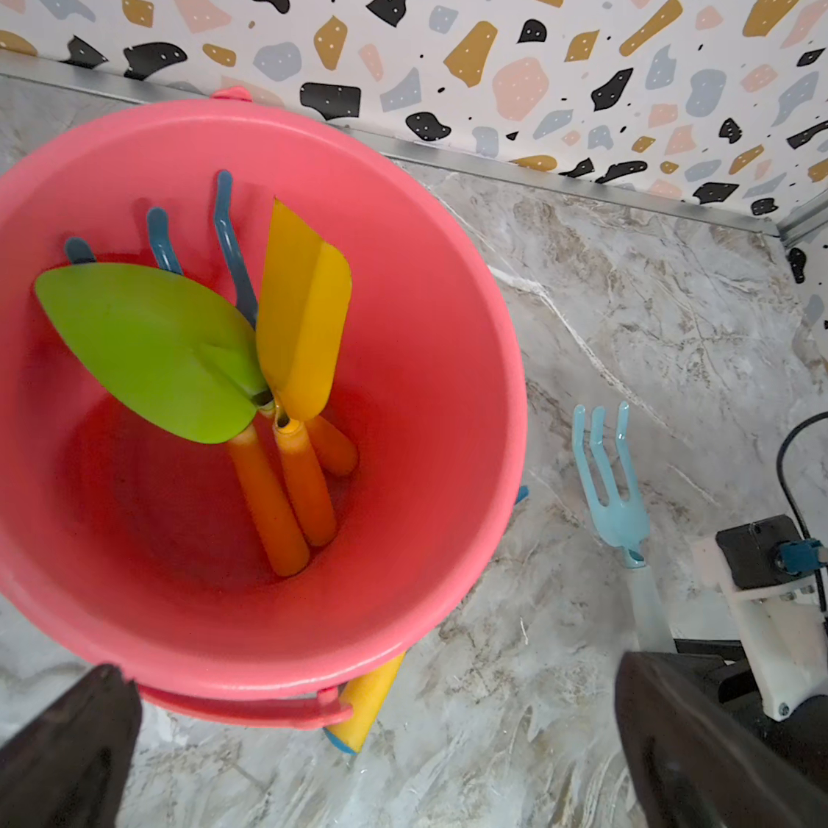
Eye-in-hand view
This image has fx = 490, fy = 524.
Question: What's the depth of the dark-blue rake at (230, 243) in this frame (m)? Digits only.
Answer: 0.238

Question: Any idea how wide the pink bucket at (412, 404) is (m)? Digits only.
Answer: 0.201

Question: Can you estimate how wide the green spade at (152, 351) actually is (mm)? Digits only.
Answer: 60

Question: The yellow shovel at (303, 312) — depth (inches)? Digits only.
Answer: 8.1

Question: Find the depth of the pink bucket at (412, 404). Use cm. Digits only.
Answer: 28.0

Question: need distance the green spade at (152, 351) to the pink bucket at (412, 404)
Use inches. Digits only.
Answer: 5.4

